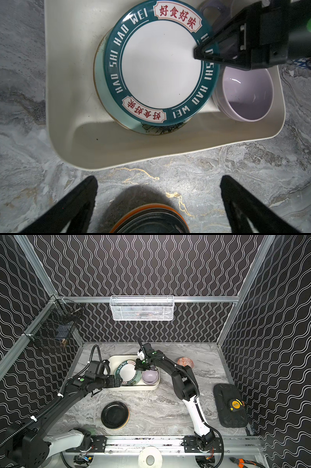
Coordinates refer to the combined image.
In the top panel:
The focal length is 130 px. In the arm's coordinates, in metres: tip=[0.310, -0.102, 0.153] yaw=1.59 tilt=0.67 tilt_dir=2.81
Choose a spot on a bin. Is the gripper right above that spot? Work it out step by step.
Bin: at (71, 60)
Where the gripper would land: (138, 154)
Error right in the image ≈ -0.113 m
Error up in the image ≈ 0.145 m
Image right, in the arm's axes = (cos(yaw), sin(yaw)) = (cos(1.59), sin(1.59)) = (-0.019, 1.000)
Image up, in the arm's axes = (-sin(yaw), cos(yaw)) = (-1.000, -0.019)
Move = error right * image right + error up * image up = -0.113 * (-0.019, 1.000) + 0.145 * (-1.000, -0.019) = (-0.143, -0.116) m
Target = tip + move = (0.310, -0.102) + (-0.143, -0.116) = (0.167, -0.218) m
Distance to move = sqrt((-0.143)^2 + (-0.116)^2) = 0.184 m
Lined up (within 0.02 m)? 0.184 >= 0.02, so no
